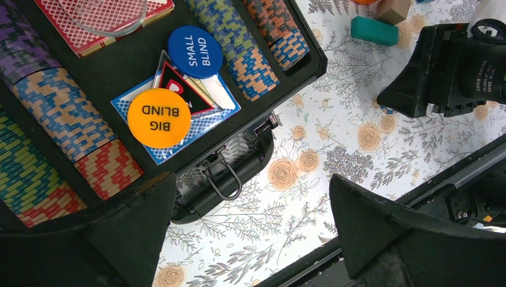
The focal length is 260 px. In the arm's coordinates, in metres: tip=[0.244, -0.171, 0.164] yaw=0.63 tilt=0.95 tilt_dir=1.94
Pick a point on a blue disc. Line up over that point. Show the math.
Blue disc: pixel (196, 55)
Spot straight below the gripper: (211, 167)
Error right in the picture ~ -0.023 m
Error up in the picture ~ 0.098 m
Picture right, in the arm's axes = (cos(yaw), sin(yaw)) = (cos(0.63), sin(0.63)) = (0.808, 0.589)
Picture up, in the arm's axes = (-sin(yaw), cos(yaw)) = (-0.589, 0.808)
Move = error right * picture right + error up * picture up = -0.023 * (0.808, 0.589) + 0.098 * (-0.589, 0.808) = (-0.076, 0.066) m
New position = tip + move = (0.244, -0.171) + (-0.076, 0.066) = (0.168, -0.105) m
Length of the move = sqrt((-0.076)**2 + 0.066**2) = 0.101 m
Lined up before the move (within 0.02 m)? 0.101 >= 0.02, so no
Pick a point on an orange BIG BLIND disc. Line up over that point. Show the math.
Orange BIG BLIND disc: pixel (159, 110)
Spot straight below the gripper: (211, 167)
Error right in the picture ~ -0.052 m
Error up in the picture ~ 0.049 m
Picture right, in the arm's axes = (cos(yaw), sin(yaw)) = (cos(0.63), sin(0.63)) = (0.808, 0.589)
Picture up, in the arm's axes = (-sin(yaw), cos(yaw)) = (-0.589, 0.808)
Move = error right * picture right + error up * picture up = -0.052 * (0.808, 0.589) + 0.049 * (-0.589, 0.808) = (-0.071, 0.009) m
New position = tip + move = (0.244, -0.171) + (-0.071, 0.009) = (0.173, -0.162) m
Length of the move = sqrt((-0.071)**2 + 0.009**2) = 0.072 m
Lined up before the move (within 0.02 m)? 0.072 >= 0.02, so no
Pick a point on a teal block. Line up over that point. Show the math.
Teal block: pixel (373, 31)
Spot straight below the gripper: (211, 167)
Error right in the picture ~ 0.228 m
Error up in the picture ~ 0.187 m
Picture right, in the arm's axes = (cos(yaw), sin(yaw)) = (cos(0.63), sin(0.63)) = (0.808, 0.589)
Picture up, in the arm's axes = (-sin(yaw), cos(yaw)) = (-0.589, 0.808)
Move = error right * picture right + error up * picture up = 0.228 * (0.808, 0.589) + 0.187 * (-0.589, 0.808) = (0.074, 0.285) m
New position = tip + move = (0.244, -0.171) + (0.074, 0.285) = (0.318, 0.114) m
Length of the move = sqrt(0.074**2 + 0.285**2) = 0.294 m
Lined up before the move (within 0.02 m)? 0.294 >= 0.02, so no
